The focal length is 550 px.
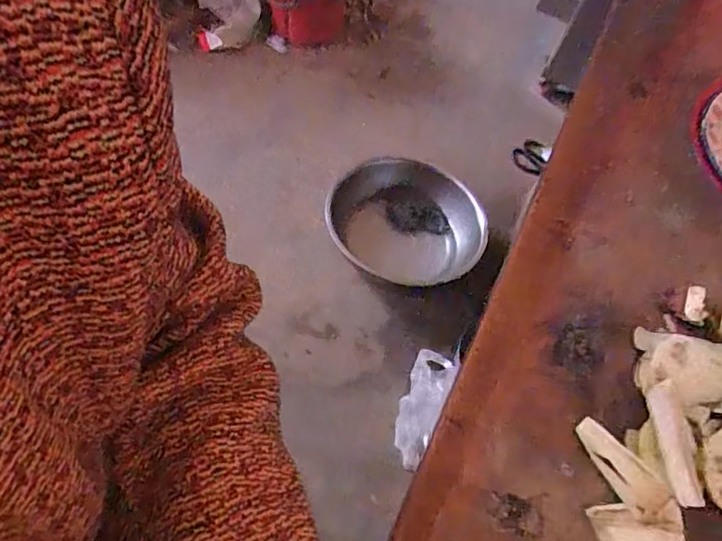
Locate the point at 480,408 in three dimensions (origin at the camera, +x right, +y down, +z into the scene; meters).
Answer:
(0.079, 0.092, 0.367)

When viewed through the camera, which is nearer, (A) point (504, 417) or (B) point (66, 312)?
(B) point (66, 312)

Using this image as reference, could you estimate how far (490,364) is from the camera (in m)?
0.385

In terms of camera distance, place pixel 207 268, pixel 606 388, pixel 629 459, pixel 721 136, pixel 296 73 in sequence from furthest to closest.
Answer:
pixel 296 73
pixel 721 136
pixel 606 388
pixel 629 459
pixel 207 268

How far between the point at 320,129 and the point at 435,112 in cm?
33.8

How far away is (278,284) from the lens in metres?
1.108

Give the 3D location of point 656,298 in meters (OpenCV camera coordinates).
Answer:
(0.220, 0.021, 0.422)

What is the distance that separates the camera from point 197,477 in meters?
0.270

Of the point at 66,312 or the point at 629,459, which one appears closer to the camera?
the point at 66,312

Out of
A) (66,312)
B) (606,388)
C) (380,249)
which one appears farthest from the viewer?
(380,249)

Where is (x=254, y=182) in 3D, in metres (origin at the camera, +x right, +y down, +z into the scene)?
(-0.257, -0.211, 1.302)

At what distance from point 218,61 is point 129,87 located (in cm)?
141.9

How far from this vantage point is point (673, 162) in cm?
50.3

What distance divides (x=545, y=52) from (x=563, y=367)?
1.321 m

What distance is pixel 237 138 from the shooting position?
4.770ft

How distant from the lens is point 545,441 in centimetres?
36.0

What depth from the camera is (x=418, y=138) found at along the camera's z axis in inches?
62.58

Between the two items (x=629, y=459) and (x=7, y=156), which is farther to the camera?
(x=629, y=459)

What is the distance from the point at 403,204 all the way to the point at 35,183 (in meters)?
1.062

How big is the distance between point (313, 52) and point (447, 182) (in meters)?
0.556

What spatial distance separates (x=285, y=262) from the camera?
1151mm

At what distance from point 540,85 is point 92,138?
154.6cm

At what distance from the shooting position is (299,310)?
107.5 centimetres
